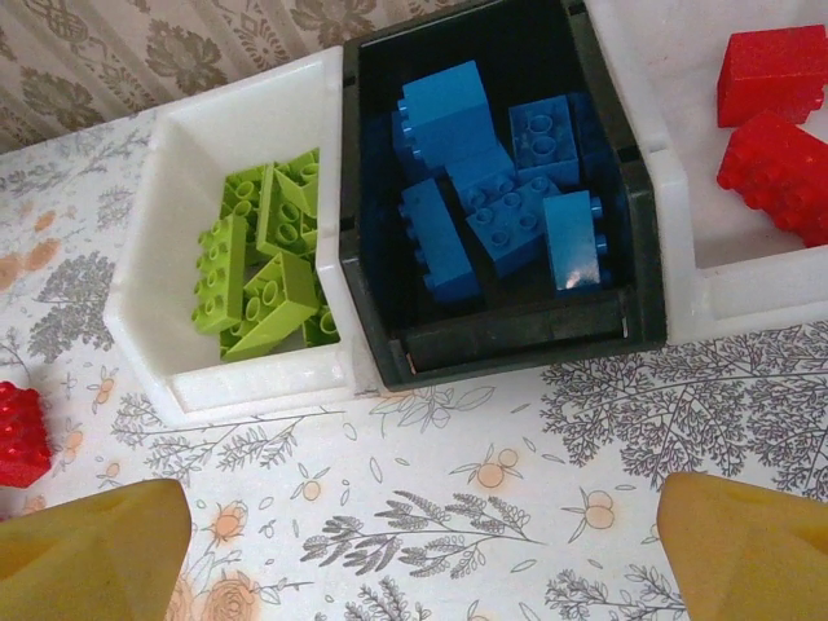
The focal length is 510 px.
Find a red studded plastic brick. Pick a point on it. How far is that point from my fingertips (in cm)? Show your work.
Where the fingertips would meet: at (424, 502), depth ~ 9.3 cm
Red studded plastic brick: at (23, 449), depth ~ 29.6 cm
Forward = object depth - fingertip depth = 29.6 - 9.3 = 20.3 cm
Right of the fingertips ~ -23.4 cm
Down from the fingertips ~ 4.7 cm
Straight-line distance = sqrt(forward**2 + right**2 + down**2) = sqrt(20.3**2 + (-23.4)**2 + 4.7**2) = 31.3 cm
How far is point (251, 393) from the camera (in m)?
0.242
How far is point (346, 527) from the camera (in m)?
0.237
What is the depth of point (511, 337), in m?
0.211
